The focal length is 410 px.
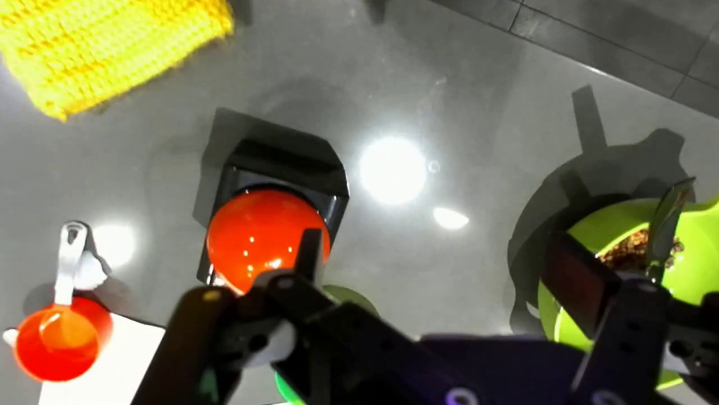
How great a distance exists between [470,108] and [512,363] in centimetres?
30.8

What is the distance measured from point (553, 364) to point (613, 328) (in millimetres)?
16

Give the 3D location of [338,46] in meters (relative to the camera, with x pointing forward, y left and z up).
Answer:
(0.339, 0.018, 0.129)

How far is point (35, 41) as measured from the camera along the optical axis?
29.7 cm

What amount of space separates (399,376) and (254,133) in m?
0.32

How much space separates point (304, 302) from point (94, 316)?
1.248 ft

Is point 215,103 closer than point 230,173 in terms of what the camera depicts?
No

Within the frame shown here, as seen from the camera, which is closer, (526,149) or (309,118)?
(309,118)

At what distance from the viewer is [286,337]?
0.12 metres

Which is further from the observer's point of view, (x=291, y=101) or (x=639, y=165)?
(x=639, y=165)

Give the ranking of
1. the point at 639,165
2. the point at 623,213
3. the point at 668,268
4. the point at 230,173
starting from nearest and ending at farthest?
the point at 230,173
the point at 623,213
the point at 639,165
the point at 668,268

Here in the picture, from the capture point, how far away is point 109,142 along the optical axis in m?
0.36

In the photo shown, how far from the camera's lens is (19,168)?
0.36m

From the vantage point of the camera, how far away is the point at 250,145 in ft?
1.16

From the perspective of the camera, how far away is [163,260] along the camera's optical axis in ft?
1.32

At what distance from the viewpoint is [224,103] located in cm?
35.1

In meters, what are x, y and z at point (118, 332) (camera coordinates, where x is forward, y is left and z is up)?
(0.426, 0.250, -0.132)

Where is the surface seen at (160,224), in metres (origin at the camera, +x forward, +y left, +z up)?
(0.388, 0.188, -0.020)

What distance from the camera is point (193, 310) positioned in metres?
0.10

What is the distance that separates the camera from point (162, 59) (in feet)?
1.03

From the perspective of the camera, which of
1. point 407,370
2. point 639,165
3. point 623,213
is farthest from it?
point 639,165

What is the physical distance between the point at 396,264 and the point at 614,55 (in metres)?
0.95
